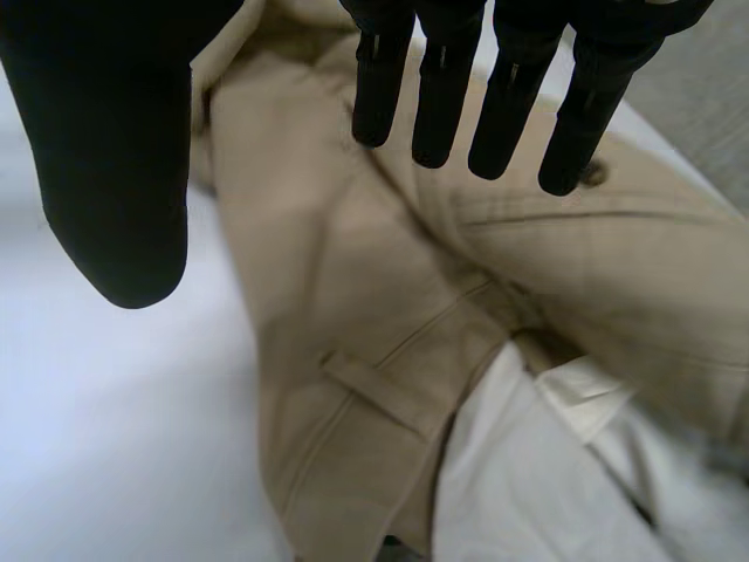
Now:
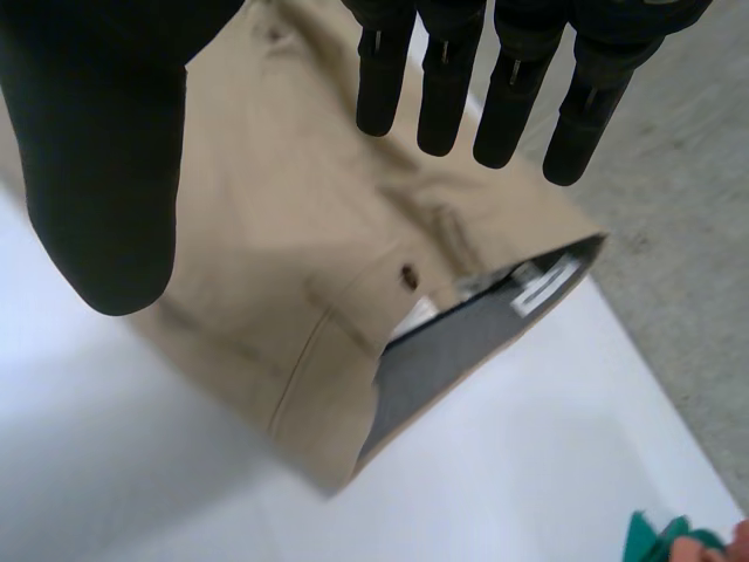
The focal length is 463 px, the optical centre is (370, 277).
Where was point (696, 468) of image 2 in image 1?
out of view
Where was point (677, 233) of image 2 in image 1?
out of view
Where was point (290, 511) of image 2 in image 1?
out of view
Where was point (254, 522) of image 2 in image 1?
out of view
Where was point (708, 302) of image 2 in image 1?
out of view
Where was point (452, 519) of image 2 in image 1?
out of view
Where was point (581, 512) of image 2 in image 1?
out of view
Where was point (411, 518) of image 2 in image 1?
out of view
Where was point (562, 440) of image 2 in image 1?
out of view
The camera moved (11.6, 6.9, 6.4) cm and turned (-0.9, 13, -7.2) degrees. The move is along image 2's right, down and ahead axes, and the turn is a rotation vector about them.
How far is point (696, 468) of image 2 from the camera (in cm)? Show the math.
In image 1: out of view, so can't triangulate
Depth by eye ~ 50.0 cm
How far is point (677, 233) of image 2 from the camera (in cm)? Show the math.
In image 1: out of view, so can't triangulate
Depth by eye ~ 54.3 cm
